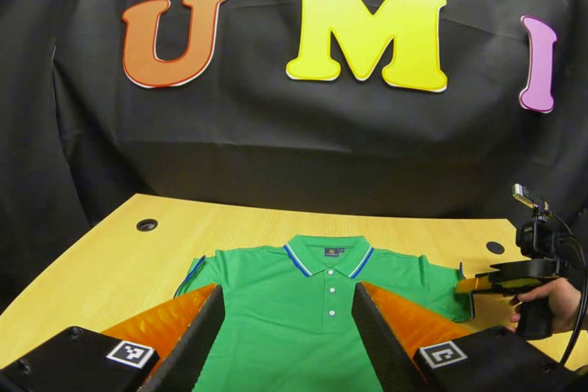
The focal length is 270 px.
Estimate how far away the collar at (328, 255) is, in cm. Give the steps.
Real span ≈ 14.9 cm
Edges: (288, 255), (369, 257)
Span in pixels = √((369 - 288)² + (257 - 255)²) = 81 px
Depth = focal length × real span / span in pixels = 270 × 14.9 / 81 = 49.7 cm
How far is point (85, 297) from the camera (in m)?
0.307
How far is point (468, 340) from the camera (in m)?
0.065
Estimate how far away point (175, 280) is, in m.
0.394
